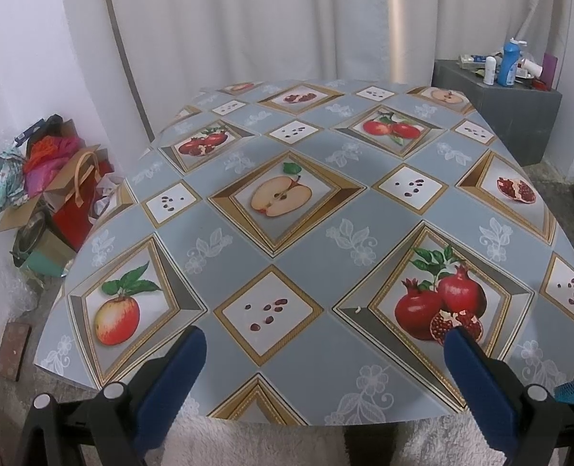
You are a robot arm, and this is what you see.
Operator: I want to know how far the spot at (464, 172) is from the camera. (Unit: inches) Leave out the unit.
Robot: 12.0
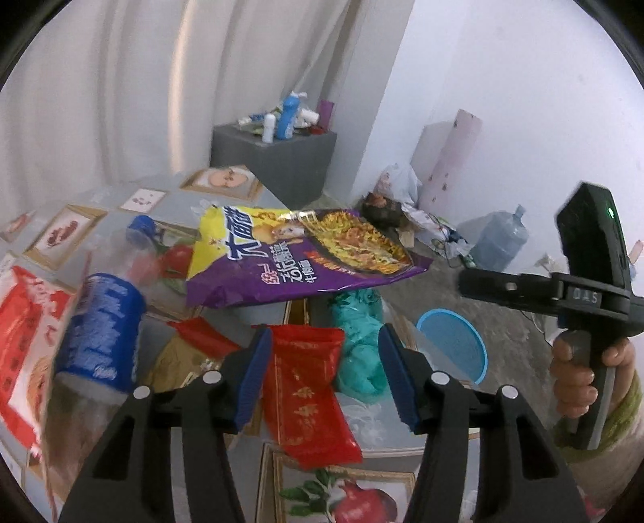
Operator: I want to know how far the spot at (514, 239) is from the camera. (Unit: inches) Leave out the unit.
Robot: 40.6
